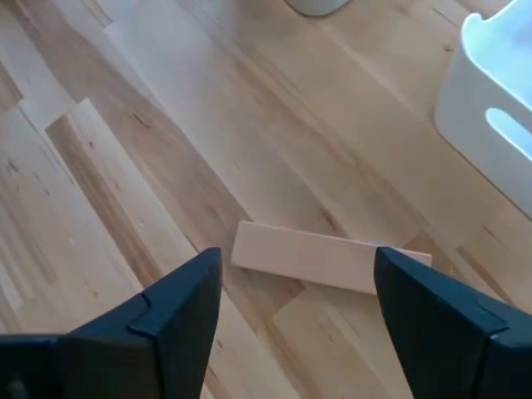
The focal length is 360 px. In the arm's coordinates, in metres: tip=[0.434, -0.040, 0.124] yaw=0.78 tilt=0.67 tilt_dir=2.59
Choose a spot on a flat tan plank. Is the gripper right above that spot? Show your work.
Flat tan plank: at (328, 257)
Spot straight below the gripper: (322, 286)
Error right in the picture ≈ 0.005 m
Error up in the picture ≈ 0.018 m
Picture right, in the arm's axes = (cos(yaw), sin(yaw)) = (cos(0.78), sin(0.78)) = (0.711, 0.703)
Picture up, in the arm's axes = (-sin(yaw), cos(yaw)) = (-0.703, 0.711)
Move = error right × picture right + error up × picture up = 0.005 × (0.711, 0.703) + 0.018 × (-0.703, 0.711) = (-0.009, 0.016) m
Target = tip + move = (0.434, -0.040) + (-0.009, 0.016) = (0.425, -0.024) m
Distance to move = √((-0.009)² + 0.016²) = 0.018 m
Lined up (within 0.02 m)? 0.018 < 0.02, so yes
